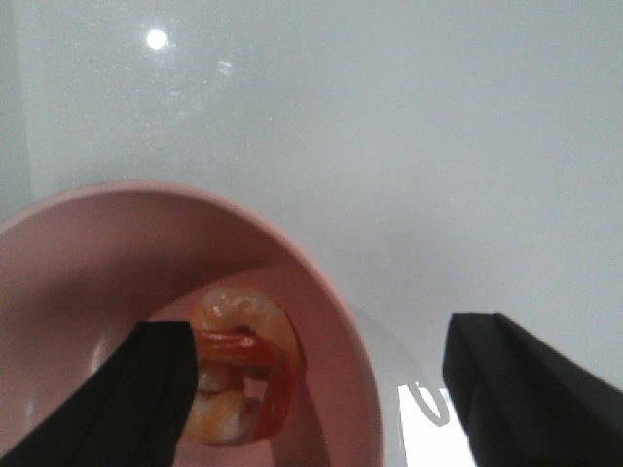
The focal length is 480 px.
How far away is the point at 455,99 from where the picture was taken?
0.623 feet

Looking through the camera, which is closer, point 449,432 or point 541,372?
point 541,372

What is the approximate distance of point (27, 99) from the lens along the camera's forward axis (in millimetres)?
200

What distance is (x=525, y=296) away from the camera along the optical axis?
180mm

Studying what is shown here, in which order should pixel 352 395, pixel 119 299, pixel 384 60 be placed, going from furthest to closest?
pixel 384 60 → pixel 119 299 → pixel 352 395

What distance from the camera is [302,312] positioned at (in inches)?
5.97

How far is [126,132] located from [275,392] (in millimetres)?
118

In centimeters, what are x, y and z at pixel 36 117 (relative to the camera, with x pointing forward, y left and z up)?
(19.9, 11.2, 4.3)

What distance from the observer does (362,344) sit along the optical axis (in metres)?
0.132

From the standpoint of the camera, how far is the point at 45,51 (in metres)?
0.203

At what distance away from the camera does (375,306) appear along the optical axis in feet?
0.606

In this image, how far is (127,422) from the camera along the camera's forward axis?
0.080m

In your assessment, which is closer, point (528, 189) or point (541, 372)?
point (541, 372)

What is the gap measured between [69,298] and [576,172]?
188mm

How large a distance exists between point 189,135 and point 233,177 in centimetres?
2.5

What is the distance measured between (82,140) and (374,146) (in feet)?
0.388

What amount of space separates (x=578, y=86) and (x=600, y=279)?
0.074m

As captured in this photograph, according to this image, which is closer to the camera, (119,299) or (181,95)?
(119,299)

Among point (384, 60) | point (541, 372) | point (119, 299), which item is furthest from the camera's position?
point (384, 60)

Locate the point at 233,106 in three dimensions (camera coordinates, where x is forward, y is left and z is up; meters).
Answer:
(0.196, 0.031, 0.047)

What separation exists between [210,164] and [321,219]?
50 millimetres

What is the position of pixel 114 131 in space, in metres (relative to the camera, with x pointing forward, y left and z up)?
(0.196, 0.079, 0.037)

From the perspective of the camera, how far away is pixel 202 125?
196 millimetres
